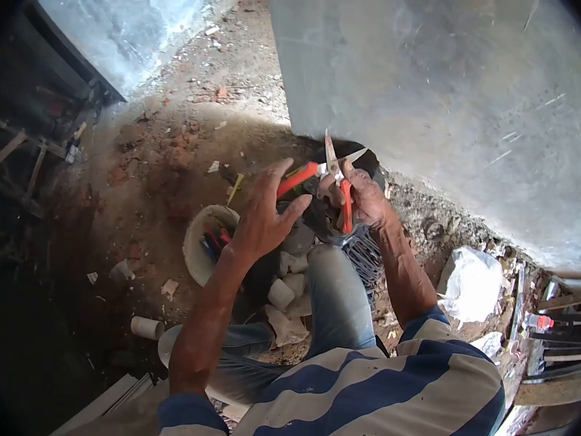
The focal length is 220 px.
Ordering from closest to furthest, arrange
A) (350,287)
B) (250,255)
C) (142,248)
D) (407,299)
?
(250,255), (407,299), (350,287), (142,248)

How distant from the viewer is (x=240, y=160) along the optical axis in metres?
0.910

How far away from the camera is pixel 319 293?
560 mm

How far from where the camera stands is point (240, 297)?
2.712 feet

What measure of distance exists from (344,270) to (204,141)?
2.791ft

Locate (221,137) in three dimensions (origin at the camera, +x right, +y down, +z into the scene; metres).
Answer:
(-0.323, -0.378, 0.970)

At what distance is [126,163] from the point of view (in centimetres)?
99.8

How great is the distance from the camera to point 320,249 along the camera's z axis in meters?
0.611

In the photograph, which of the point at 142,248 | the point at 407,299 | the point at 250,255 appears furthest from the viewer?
the point at 142,248

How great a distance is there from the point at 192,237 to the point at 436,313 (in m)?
0.712

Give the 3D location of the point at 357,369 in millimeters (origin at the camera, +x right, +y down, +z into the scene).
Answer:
(101, 229, 271)

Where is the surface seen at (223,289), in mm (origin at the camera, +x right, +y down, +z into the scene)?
(-93, 98, 288)

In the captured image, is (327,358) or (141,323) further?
(141,323)

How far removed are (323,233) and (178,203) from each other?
0.658 meters

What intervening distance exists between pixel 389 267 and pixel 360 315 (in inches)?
8.09

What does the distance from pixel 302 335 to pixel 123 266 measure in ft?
2.997

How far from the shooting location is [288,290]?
0.697m

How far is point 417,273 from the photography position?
1.126 ft

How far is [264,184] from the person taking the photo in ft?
1.023

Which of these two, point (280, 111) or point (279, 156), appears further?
point (280, 111)

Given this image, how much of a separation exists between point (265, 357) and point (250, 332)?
0.884 ft

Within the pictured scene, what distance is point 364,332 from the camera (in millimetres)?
493

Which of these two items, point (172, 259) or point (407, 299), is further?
point (172, 259)
